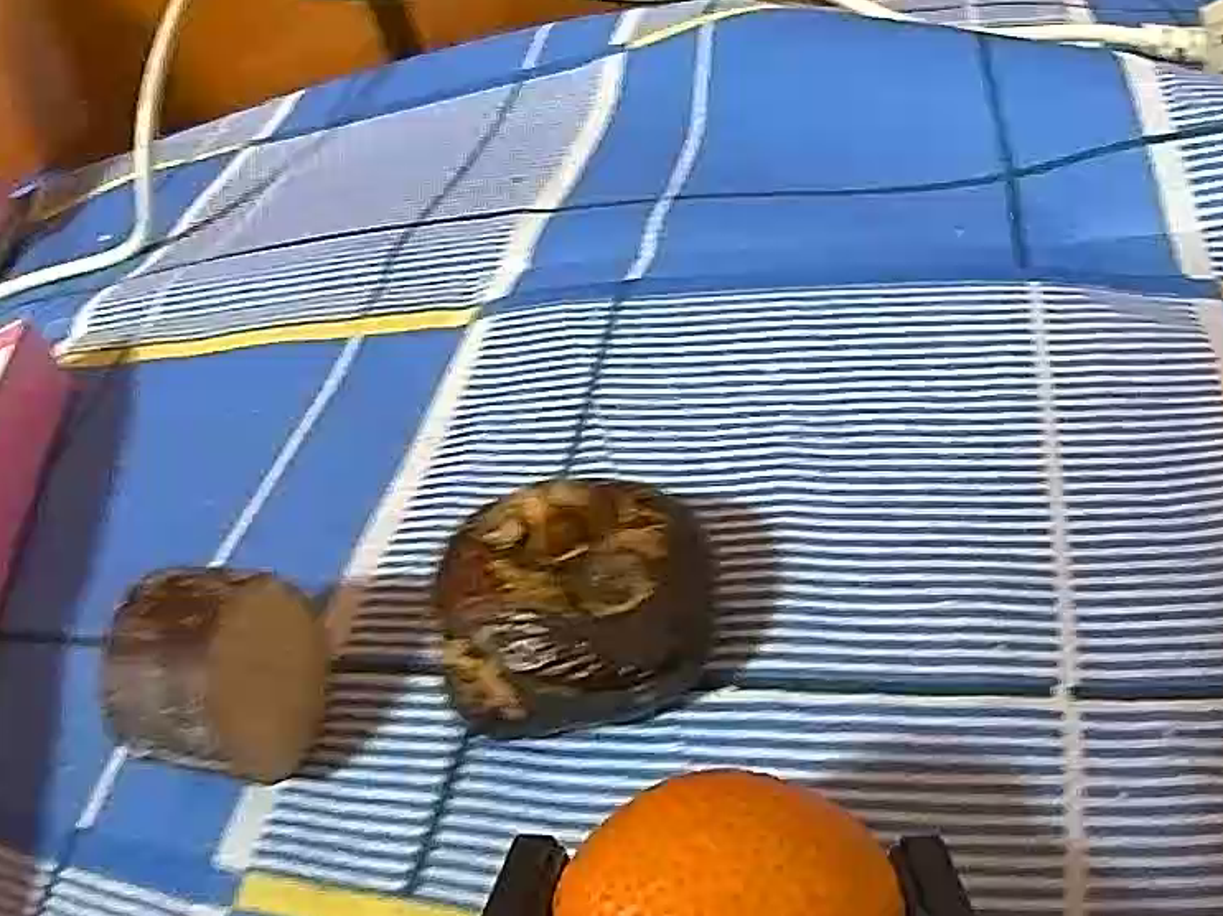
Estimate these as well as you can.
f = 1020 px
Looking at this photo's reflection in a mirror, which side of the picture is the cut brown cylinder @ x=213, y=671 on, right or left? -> right
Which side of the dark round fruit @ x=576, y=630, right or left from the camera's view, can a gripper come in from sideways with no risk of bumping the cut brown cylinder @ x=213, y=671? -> right
